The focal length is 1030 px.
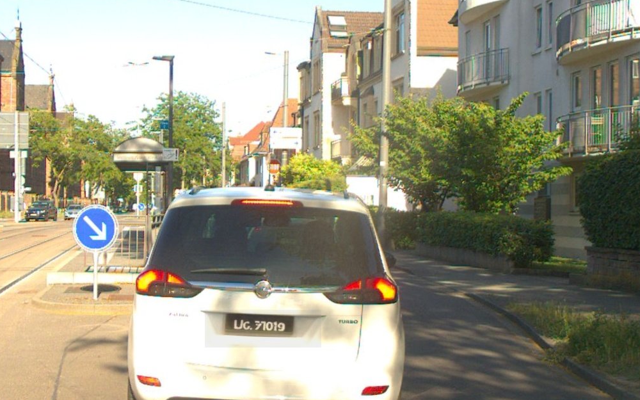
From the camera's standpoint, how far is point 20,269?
23182mm

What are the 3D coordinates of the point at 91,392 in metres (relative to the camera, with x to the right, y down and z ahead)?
(-1.85, 1.48, 8.22)

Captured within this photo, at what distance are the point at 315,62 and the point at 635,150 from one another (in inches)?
2079

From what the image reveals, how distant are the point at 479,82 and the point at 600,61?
8401mm

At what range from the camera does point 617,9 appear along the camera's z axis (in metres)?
27.3

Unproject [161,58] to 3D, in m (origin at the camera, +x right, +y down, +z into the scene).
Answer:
(-3.87, -3.30, 25.07)

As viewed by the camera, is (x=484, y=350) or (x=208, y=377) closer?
(x=208, y=377)

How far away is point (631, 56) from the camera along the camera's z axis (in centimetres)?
2773

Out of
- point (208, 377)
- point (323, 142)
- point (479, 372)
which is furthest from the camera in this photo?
point (323, 142)

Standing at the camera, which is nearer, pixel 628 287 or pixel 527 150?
pixel 628 287

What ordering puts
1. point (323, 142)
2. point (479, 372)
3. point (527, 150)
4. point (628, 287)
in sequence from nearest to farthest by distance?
point (479, 372) < point (628, 287) < point (527, 150) < point (323, 142)

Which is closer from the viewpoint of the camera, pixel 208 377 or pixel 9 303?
pixel 208 377

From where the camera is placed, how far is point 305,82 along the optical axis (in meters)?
75.3

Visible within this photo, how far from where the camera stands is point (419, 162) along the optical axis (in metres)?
35.2

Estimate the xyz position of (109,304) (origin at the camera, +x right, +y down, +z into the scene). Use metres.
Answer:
(-2.99, 1.42, 14.45)

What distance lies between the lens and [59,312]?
14.2m

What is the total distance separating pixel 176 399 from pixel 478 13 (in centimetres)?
3426

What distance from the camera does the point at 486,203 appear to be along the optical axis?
29658 mm

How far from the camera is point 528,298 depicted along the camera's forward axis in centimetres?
1733

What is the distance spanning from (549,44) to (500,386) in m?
26.4

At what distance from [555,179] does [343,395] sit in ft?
88.4

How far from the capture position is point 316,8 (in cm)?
6960

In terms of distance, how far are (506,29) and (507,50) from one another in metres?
0.70
